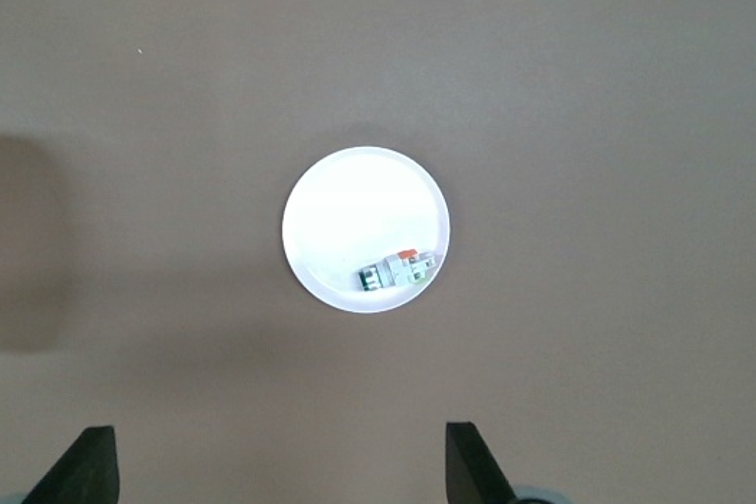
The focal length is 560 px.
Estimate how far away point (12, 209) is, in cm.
64.0
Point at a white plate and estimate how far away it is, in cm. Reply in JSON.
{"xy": [365, 206], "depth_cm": 62.3}
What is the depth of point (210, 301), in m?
0.65
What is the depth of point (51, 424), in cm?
66.6
